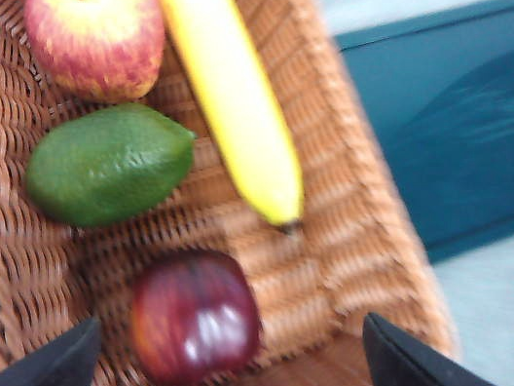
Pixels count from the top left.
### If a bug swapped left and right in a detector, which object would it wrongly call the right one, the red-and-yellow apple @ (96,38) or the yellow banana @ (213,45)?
The red-and-yellow apple

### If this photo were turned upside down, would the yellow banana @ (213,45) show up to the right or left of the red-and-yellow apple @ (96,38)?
Left

